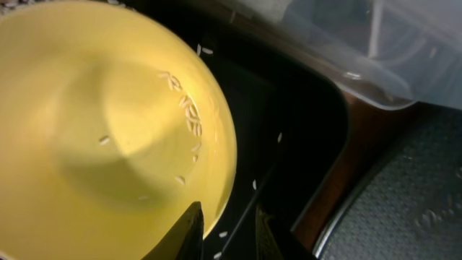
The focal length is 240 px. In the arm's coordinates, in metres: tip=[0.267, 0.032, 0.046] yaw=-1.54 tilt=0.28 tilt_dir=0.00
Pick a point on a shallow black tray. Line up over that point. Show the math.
Shallow black tray: at (284, 100)
Where the gripper would land: (229, 168)
Offset right in the image ≈ 0.033 m
Offset up in the image ≈ 0.043 m
Image right, in the arm's axes = (cos(yaw), sin(yaw)) = (cos(-1.54), sin(-1.54)) = (0.031, -1.000)
Image up, in the arm's axes = (-sin(yaw), cos(yaw)) = (1.000, 0.031)
Move = offset right × image right + offset up × image up = 0.033 × (0.031, -1.000) + 0.043 × (1.000, 0.031) = (0.044, -0.032) m
Goal = tip + move = (0.267, 0.032) + (0.044, -0.032) = (0.311, 0.000) m
Distance to move = √(0.044² + (-0.032)²) = 0.054 m
Lined up already (within 0.02 m)? 0.054 ≥ 0.02, so no
